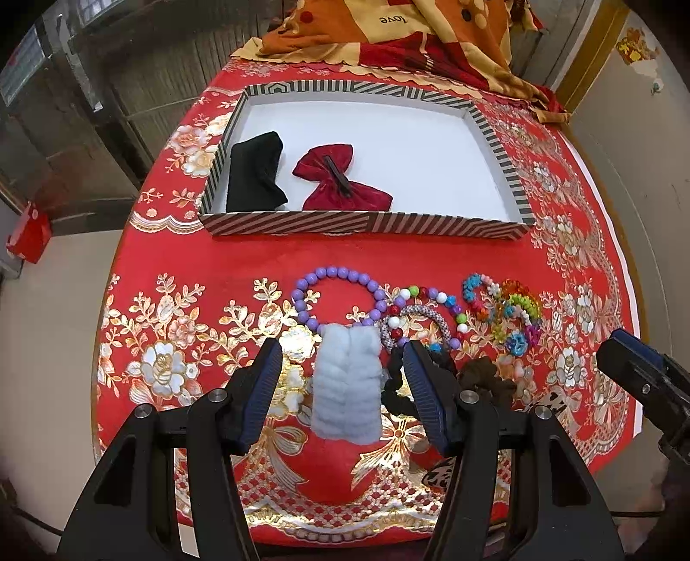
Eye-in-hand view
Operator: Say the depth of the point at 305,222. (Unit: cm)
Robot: 22
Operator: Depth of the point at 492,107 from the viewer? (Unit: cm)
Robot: 37
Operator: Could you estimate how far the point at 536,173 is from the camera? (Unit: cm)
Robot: 31
